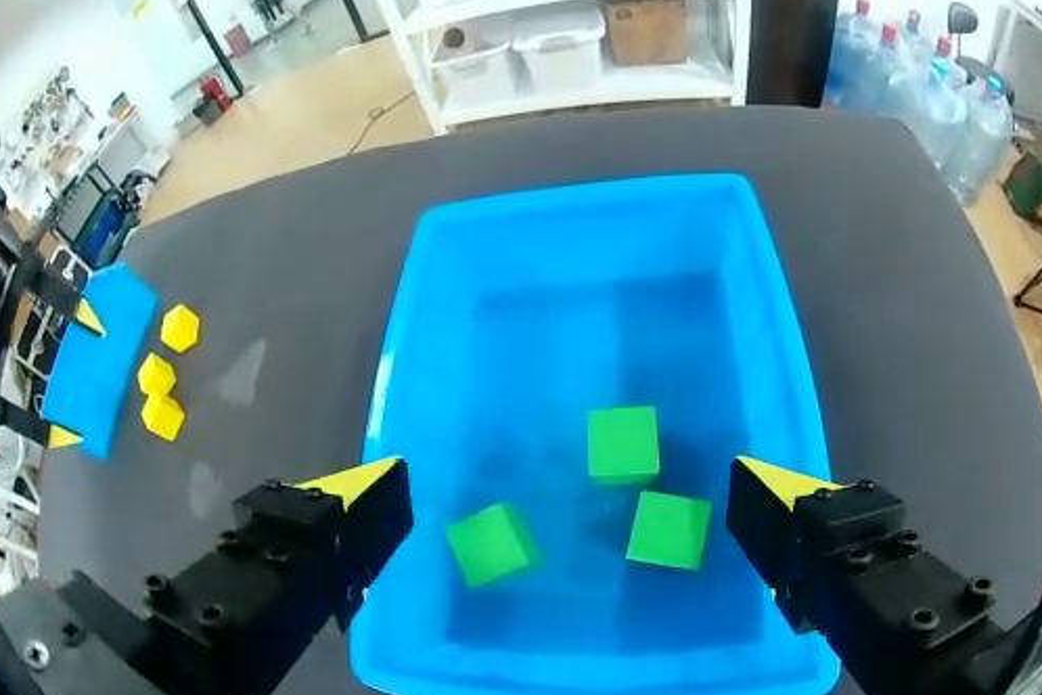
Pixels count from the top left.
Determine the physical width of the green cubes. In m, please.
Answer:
0.031m
